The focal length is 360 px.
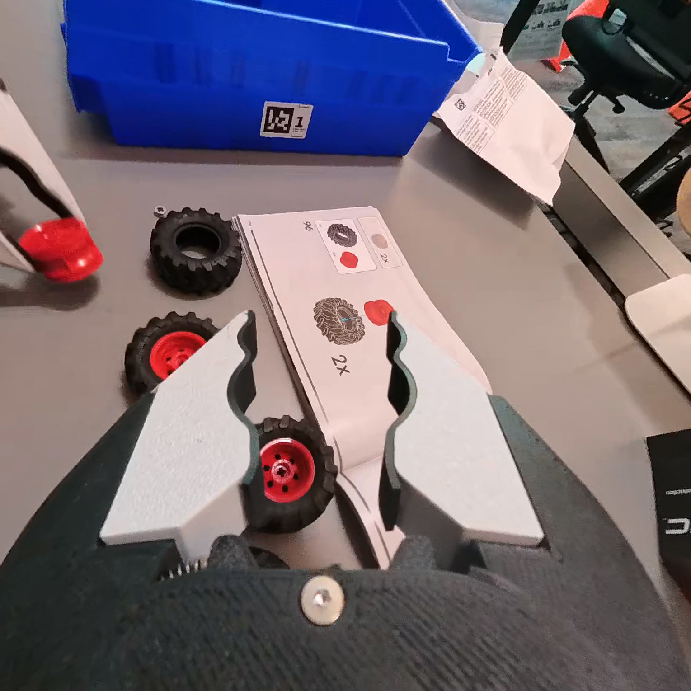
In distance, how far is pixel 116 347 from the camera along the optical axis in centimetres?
20.0

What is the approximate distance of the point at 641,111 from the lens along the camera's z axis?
113.95 inches

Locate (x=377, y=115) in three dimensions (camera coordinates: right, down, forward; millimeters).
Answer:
(26, -199, 319)

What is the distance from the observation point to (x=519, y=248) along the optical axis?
368mm

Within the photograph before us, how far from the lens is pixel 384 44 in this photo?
0.260 metres

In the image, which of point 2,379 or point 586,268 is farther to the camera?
point 586,268

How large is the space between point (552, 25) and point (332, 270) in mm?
2751

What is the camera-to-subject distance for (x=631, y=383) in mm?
327

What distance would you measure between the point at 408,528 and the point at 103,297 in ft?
0.719

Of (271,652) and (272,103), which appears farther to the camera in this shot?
(272,103)

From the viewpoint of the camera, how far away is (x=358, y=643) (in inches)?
1.80

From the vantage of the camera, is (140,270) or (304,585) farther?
(140,270)

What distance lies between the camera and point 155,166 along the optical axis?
26.9cm

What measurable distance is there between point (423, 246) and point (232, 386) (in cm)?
27.0

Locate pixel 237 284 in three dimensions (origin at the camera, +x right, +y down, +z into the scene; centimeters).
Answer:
(-7.5, -4.2, 24.5)

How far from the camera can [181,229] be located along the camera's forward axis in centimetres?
22.5

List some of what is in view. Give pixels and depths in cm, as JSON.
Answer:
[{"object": "open instruction booklet", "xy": [334, 288], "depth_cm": 26.6}, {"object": "hub", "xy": [59, 248], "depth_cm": 17.4}, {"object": "folded paper", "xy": [508, 124], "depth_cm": 38.1}, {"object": "blue bin", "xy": [254, 54], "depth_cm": 23.8}]

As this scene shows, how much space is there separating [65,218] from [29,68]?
0.661 feet
